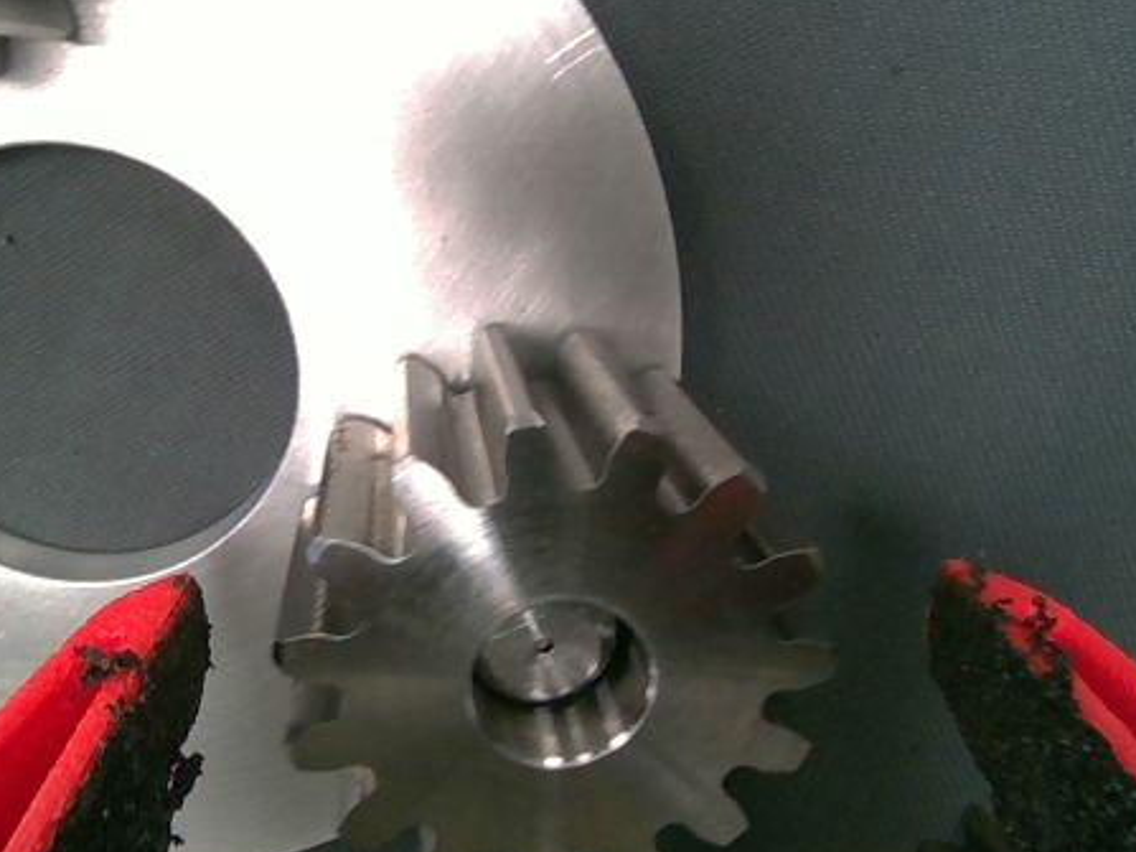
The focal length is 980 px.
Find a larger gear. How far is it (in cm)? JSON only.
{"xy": [532, 634], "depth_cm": 9.2}
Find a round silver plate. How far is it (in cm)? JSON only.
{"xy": [339, 47], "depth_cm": 10.0}
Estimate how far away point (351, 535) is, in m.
0.08
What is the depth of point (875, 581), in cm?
13.1
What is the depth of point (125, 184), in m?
0.11
